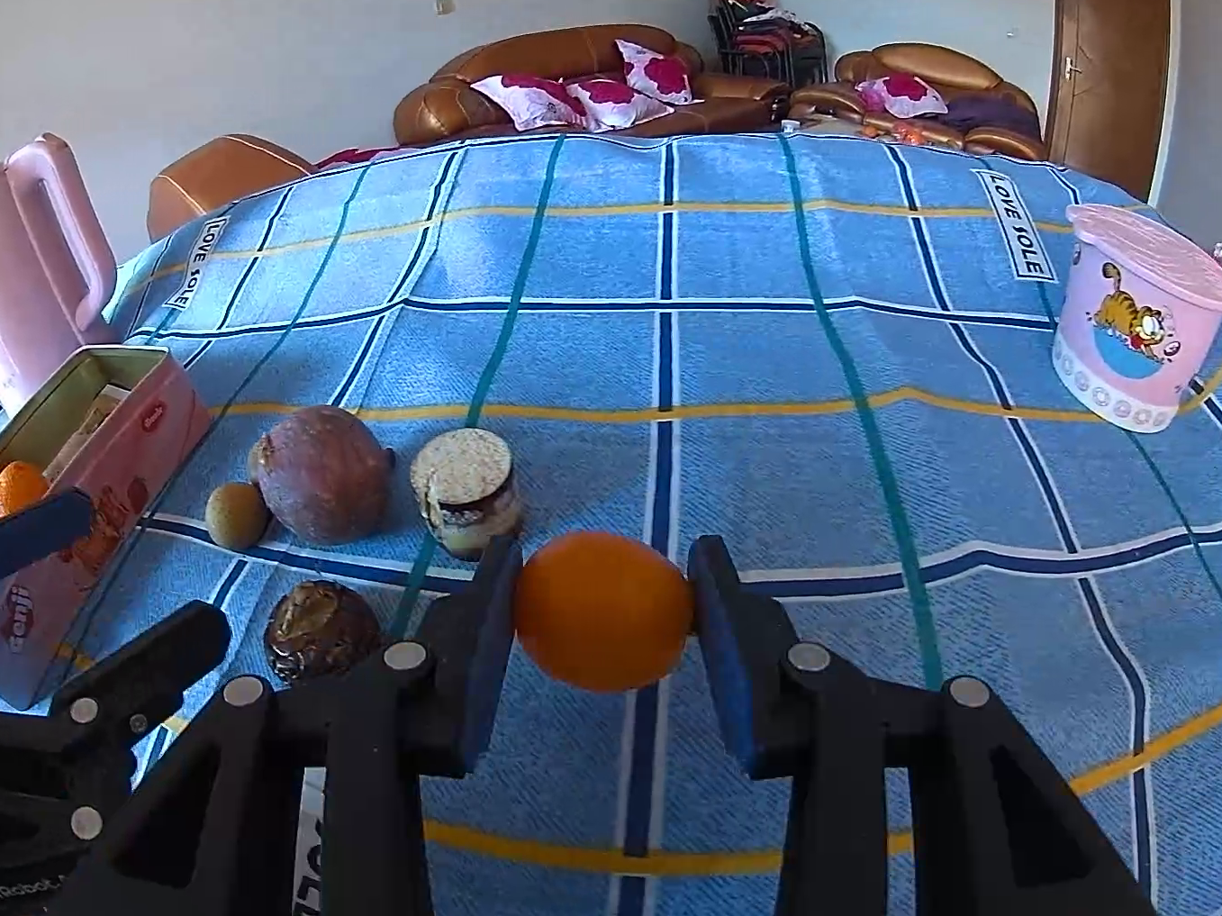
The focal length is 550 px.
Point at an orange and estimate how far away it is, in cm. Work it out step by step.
Location: (601, 605)
Edges: (516, 583), (685, 639)
Size in the image = √((685 - 516)² + (639 - 583)²) = 178 px
Actual size ≈ 3.6 cm
Distance = focal length · actual size / size in the image = 550 · 3.6 / 178 = 11.1 cm
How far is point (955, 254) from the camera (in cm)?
27.2
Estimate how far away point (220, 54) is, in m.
1.476
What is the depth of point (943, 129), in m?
2.215
